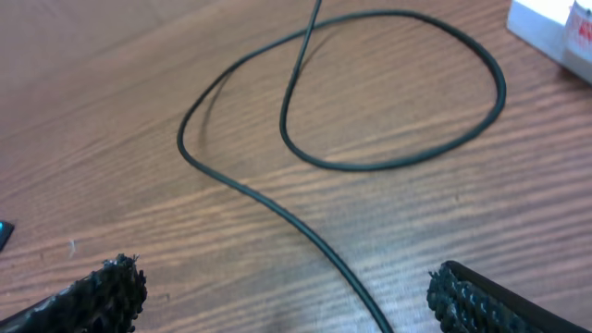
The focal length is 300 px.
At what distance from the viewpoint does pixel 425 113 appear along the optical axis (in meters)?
0.203

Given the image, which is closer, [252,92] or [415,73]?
[415,73]

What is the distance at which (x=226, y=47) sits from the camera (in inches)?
14.22

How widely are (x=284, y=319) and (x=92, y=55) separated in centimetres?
56.8

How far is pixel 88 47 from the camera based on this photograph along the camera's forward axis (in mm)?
510

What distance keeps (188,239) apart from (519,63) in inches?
10.05

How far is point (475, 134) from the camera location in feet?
0.584

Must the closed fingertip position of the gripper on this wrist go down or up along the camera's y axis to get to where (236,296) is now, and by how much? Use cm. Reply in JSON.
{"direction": "down", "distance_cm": 4.0}

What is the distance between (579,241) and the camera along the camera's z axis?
0.132 meters

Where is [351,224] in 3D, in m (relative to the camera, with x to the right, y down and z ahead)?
(0.033, 0.034, 0.174)

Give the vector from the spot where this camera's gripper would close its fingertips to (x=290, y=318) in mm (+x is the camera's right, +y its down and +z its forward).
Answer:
(-1, 44, 59)

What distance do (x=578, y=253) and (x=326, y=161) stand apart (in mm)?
133

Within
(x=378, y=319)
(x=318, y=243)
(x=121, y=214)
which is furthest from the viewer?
(x=121, y=214)

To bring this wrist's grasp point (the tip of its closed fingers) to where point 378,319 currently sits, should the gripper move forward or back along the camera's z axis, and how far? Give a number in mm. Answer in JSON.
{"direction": "forward", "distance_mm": 36}

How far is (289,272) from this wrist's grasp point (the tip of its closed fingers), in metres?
0.078

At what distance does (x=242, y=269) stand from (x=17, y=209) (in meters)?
0.282

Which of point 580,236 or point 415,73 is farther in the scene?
point 415,73

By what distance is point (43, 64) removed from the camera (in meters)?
0.525

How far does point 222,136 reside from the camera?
0.858 feet

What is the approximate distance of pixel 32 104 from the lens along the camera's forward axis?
0.474 meters

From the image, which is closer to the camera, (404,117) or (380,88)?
(404,117)

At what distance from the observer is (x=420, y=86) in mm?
218

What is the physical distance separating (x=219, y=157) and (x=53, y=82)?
0.453m

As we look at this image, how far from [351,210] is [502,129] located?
0.101m

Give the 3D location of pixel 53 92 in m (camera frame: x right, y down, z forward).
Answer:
(-0.385, -0.117, 0.476)

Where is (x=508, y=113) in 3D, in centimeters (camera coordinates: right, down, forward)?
(13.1, -3.2, 18.1)

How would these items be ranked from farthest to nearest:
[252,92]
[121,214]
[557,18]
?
[252,92] → [121,214] → [557,18]
